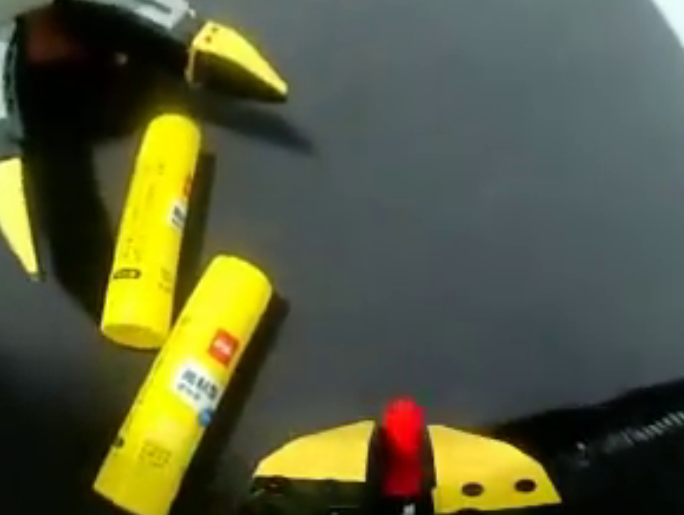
Relative to the camera, point (208, 253) sits at a depth of 22.8 centimetres.
The range from the camera to point (331, 135) is 28.0 centimetres.
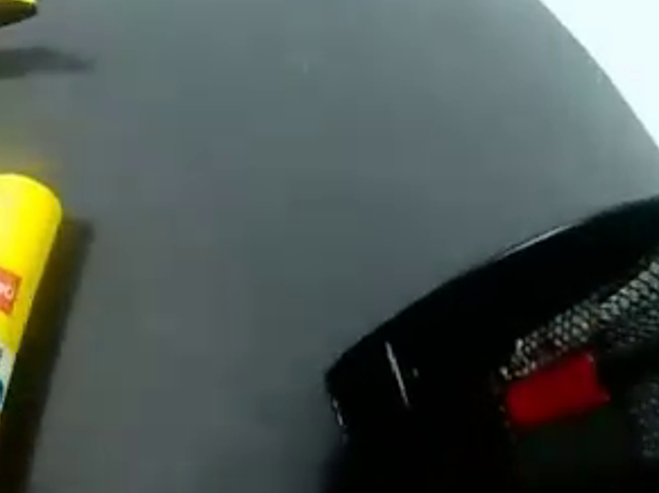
Relative to the camera, the counter at (281, 105) sits at a depth of 20.3 centimetres.
The range from the camera to point (170, 351) is 13.0 centimetres.
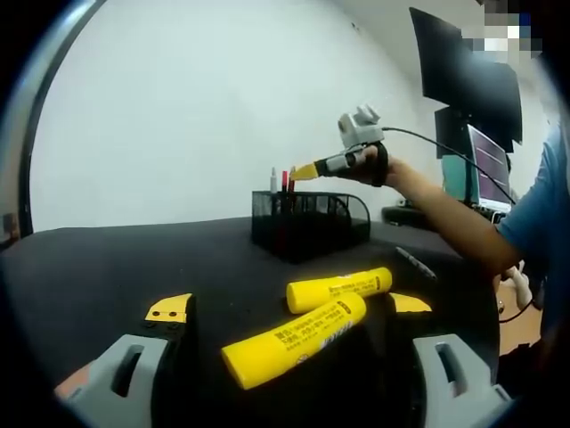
Relative to the camera, point (178, 301) sits at a depth of 9.4 centimetres.
The range from the camera to the holder at (309, 225) is 32.5 centimetres.
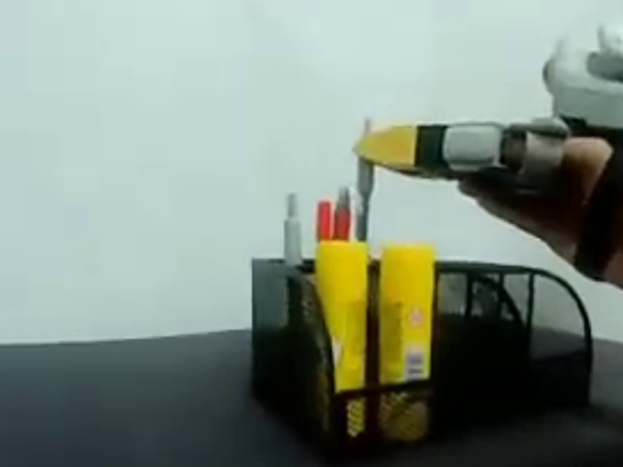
Relative to the camera, point (383, 3) sits at a depth of 70.6 centimetres.
The range from the camera to point (335, 106) is 68.1 centimetres.
